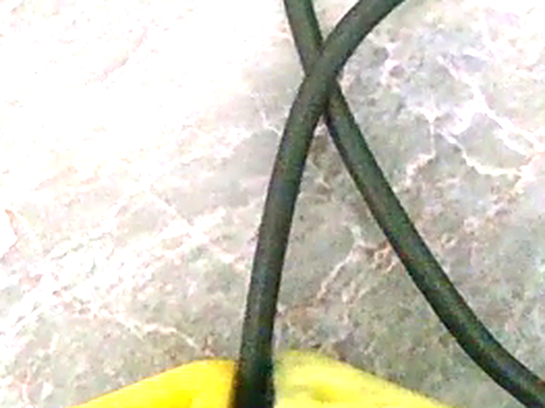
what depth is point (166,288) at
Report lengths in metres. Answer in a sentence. Along the camera's viewing axis, point (166,288) is 0.10 m out.
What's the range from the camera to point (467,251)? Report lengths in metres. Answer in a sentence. The camera is separated from point (467,251) by 0.10 m.
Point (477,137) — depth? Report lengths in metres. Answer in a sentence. Looking through the camera, point (477,137) is about 0.09 m away.
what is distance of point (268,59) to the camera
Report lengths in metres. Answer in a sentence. The picture puts point (268,59) at a depth of 0.09 m.
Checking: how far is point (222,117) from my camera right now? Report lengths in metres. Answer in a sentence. In this image, the depth of point (222,117) is roughly 0.10 m.
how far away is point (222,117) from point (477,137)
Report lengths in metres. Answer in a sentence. The distance of point (477,137) from point (222,117) is about 0.03 m.
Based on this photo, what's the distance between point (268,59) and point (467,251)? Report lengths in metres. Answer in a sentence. distance from point (268,59) to point (467,251) is roughly 0.03 m
